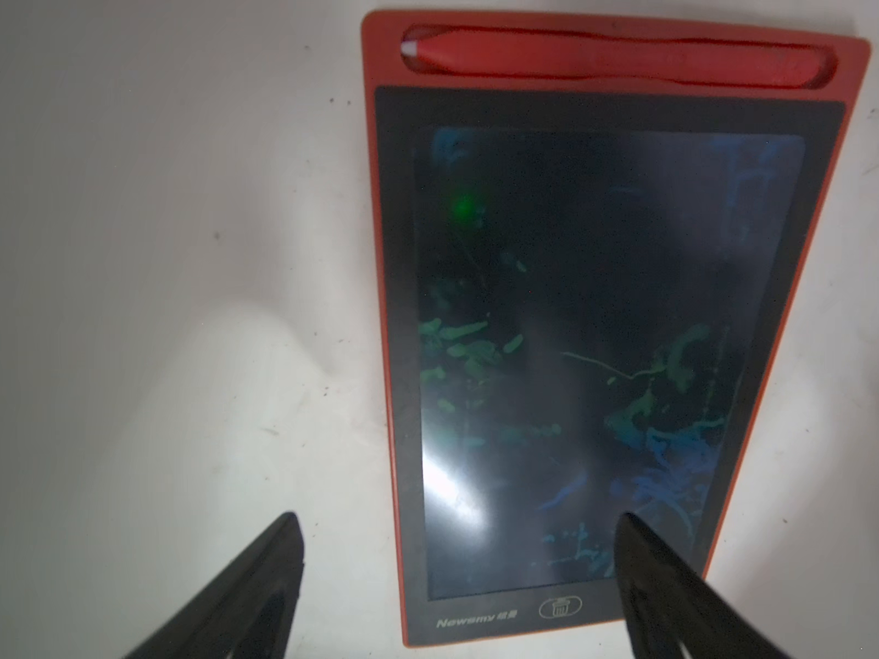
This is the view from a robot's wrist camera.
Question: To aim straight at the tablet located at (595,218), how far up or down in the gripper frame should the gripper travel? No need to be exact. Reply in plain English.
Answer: From the hand camera's perspective, the tablet located at (595,218) is offset from the gripper centerline by 3 inches up.

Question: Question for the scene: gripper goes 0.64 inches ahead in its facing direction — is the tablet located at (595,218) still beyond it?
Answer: Yes.

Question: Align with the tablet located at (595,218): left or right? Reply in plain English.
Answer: With respect to the fingers, the tablet located at (595,218) is located on the right.

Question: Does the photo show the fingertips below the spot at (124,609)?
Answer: No.

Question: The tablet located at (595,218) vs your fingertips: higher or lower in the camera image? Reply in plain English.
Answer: In the camera image, the tablet located at (595,218) appears higher than the fingertips.

